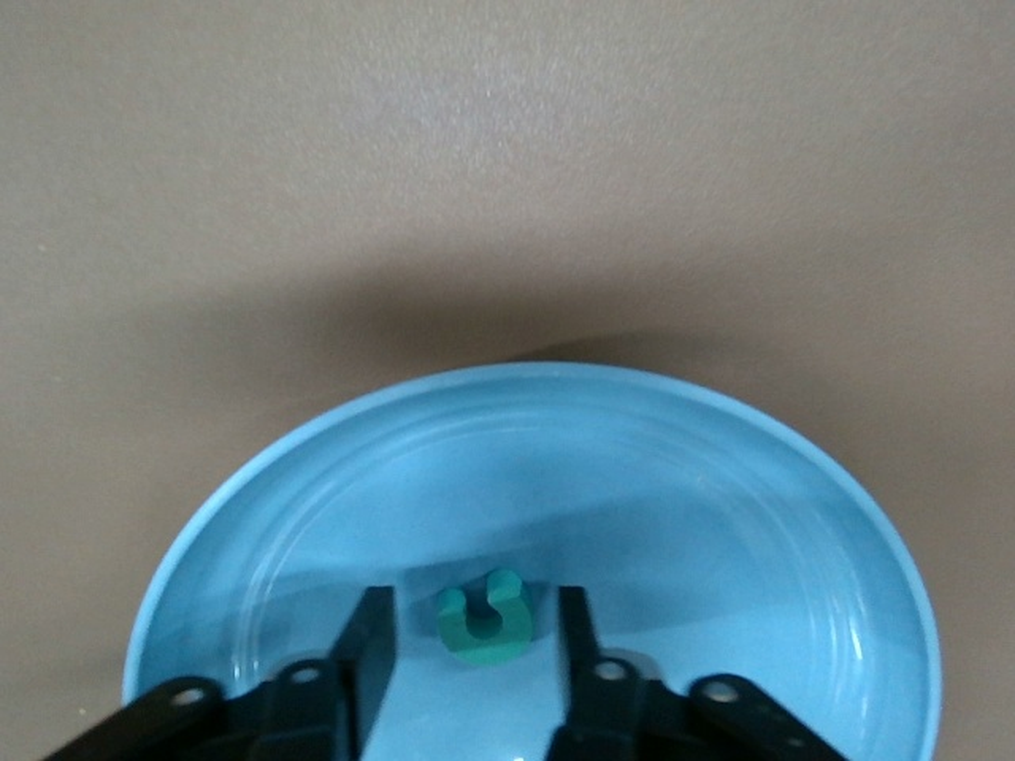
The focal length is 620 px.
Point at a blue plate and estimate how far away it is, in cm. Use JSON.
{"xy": [714, 508], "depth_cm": 15.5}
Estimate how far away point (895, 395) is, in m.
0.15
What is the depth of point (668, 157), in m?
0.14
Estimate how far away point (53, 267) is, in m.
0.14
